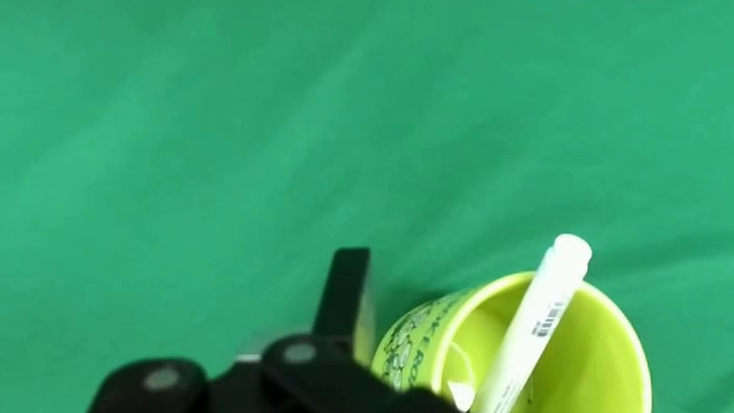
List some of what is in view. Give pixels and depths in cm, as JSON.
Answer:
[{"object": "mug", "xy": [594, 362], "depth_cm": 30.9}, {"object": "marker", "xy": [537, 331], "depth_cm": 28.3}]

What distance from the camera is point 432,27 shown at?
40.5 cm

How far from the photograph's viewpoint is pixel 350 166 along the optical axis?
1.242ft

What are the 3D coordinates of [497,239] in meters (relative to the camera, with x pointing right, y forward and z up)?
(0.066, 0.388, -0.017)

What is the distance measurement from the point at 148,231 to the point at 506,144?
180 mm

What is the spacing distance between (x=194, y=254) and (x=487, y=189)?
14.6 centimetres

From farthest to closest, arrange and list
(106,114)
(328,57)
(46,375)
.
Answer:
(328,57), (106,114), (46,375)

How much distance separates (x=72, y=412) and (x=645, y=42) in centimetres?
34.8

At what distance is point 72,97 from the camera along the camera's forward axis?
1.168 feet

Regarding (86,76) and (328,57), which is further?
(328,57)

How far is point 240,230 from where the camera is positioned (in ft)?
1.182

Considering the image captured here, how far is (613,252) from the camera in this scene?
402 millimetres

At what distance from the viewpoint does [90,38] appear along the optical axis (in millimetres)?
363

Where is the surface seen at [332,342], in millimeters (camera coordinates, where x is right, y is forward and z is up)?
(-5, 121, -21)

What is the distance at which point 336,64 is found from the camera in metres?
0.388

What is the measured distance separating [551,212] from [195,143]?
180 millimetres

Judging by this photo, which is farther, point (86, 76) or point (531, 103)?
point (531, 103)

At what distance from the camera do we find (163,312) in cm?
34.6
